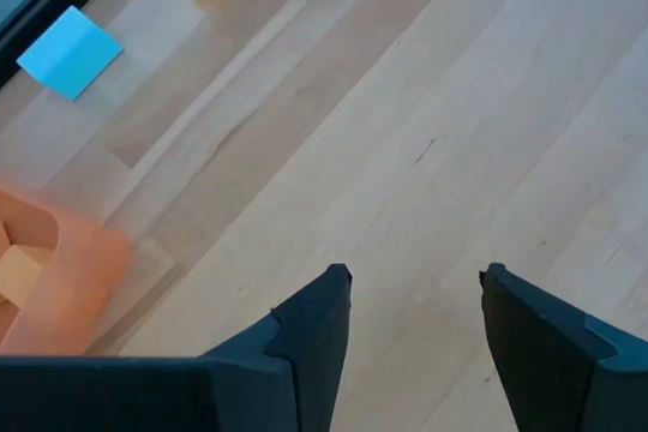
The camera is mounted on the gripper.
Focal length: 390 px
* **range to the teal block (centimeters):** 29.2
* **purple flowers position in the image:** Not found
